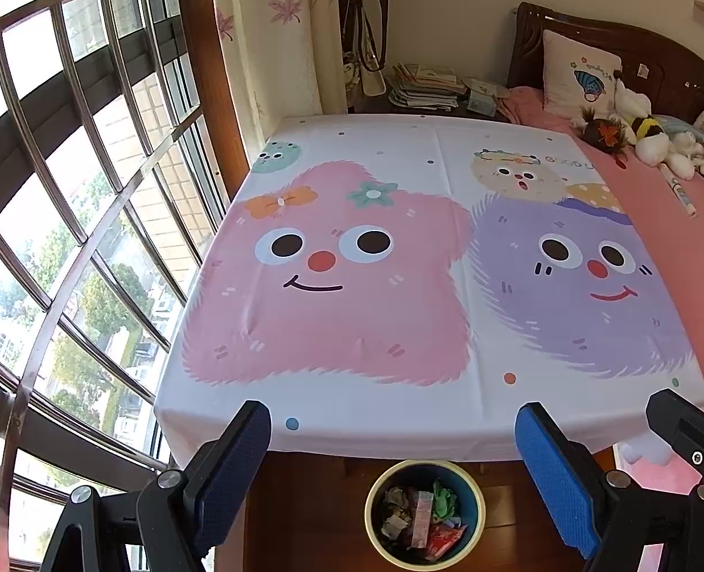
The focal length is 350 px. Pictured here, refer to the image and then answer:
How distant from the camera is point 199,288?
431 mm

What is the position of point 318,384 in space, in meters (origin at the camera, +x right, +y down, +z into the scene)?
(-0.034, 0.095, 0.333)

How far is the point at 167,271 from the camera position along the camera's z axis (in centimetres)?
68.3

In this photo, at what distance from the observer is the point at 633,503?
5.1cm

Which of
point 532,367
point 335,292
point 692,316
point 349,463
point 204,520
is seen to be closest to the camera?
point 204,520

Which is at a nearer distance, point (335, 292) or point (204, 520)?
point (204, 520)

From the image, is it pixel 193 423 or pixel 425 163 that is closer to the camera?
pixel 193 423

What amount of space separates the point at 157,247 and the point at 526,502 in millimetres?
1109

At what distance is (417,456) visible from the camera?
1.033 feet

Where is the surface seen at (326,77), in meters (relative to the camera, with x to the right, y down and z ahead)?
(-0.077, -0.524, 0.774)

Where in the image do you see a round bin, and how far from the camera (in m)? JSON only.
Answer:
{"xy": [471, 538], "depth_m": 0.520}

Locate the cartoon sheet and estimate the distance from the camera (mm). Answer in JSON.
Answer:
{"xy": [406, 268], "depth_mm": 419}

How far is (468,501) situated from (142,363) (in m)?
0.731

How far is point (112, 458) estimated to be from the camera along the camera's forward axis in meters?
0.471

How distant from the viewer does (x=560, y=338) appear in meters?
0.338

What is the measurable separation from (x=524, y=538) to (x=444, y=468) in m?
0.384

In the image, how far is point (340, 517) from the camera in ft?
2.524

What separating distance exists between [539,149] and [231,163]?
2.449ft

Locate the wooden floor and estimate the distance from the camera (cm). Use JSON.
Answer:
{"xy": [308, 541], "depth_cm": 73.0}

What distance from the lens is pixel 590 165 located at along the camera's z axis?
57.6cm
